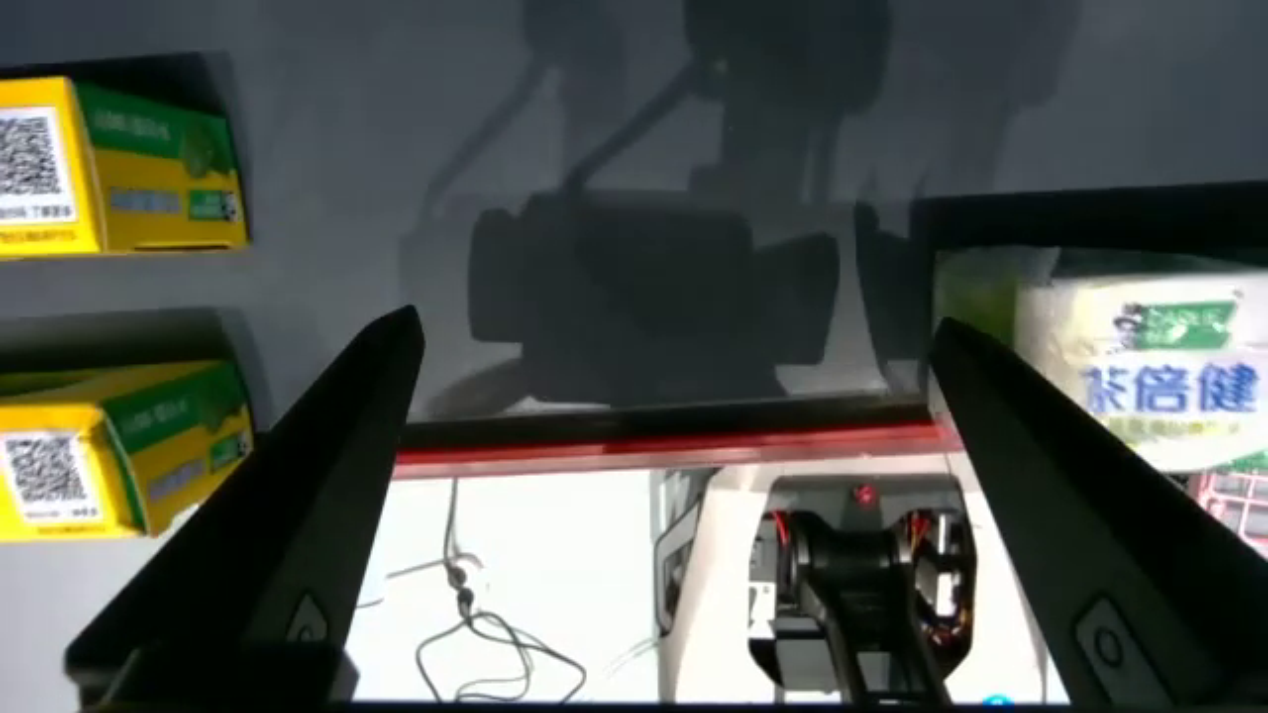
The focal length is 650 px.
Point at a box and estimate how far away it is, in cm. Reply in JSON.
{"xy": [121, 187], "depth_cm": 14.4}
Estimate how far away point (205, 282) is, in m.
0.188
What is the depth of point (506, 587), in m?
1.163
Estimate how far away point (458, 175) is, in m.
0.178
